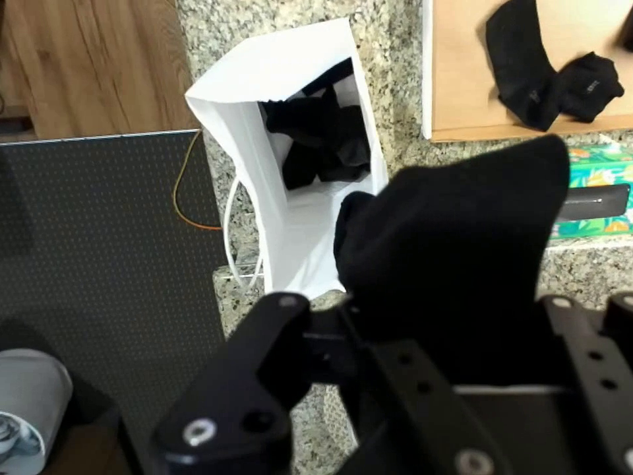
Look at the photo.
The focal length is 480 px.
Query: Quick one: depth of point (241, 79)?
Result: 410 millimetres
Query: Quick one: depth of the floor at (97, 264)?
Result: 1823 millimetres
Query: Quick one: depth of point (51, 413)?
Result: 1890 millimetres
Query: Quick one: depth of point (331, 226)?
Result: 656 millimetres
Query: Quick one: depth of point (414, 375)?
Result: 90 millimetres
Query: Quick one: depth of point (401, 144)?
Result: 760 millimetres
